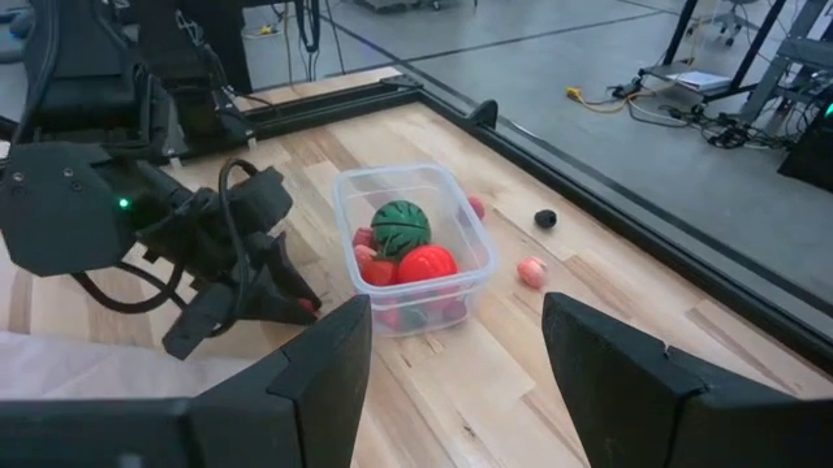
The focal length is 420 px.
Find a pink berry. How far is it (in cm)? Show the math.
Location: (530, 267)
Opposite edges: (522, 260), (544, 282)
Size in the image = √((544 - 522)² + (282 - 260)²) = 31 px
Real size ≈ 3.1 cm
Distance = focal length × real size / size in the image = 420 × 3.1 / 31 = 42.0 cm
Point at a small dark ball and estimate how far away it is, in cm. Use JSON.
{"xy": [544, 216], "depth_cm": 50.8}
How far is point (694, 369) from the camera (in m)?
0.065
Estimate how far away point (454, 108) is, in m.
0.720
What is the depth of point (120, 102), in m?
0.289
